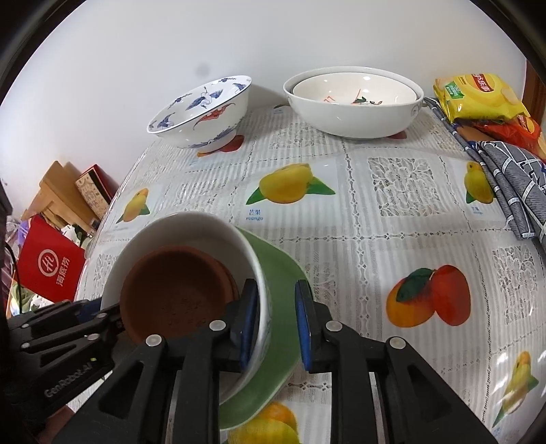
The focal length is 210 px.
Check whether the distance from the camera to the surface at <181, 247> exceeds 30 cm.

no

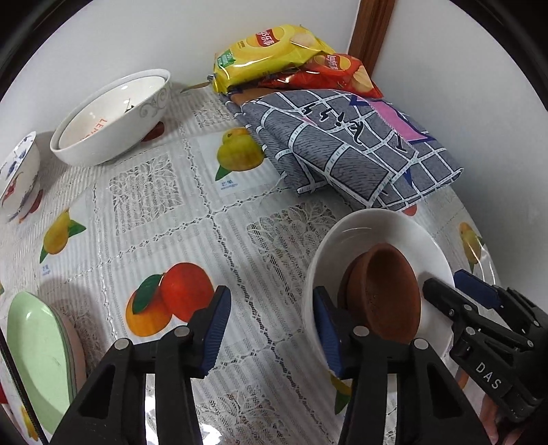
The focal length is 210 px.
Check whether the distance from the camera to the surface at <205, 95> exceeds 50 cm.

no

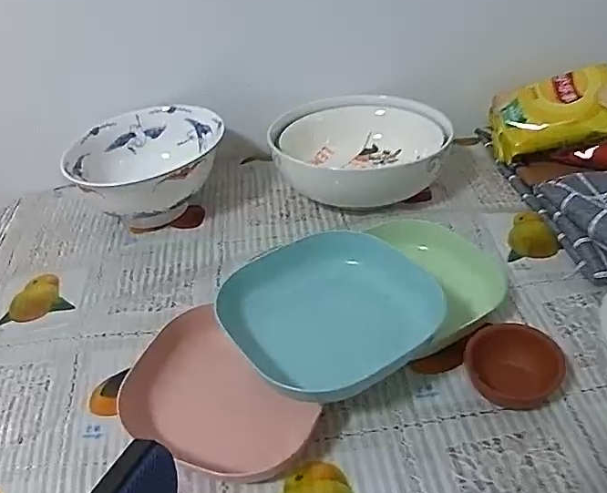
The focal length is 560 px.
Check whether the distance from the camera to the surface at <604, 391> exceeds 30 cm.

yes

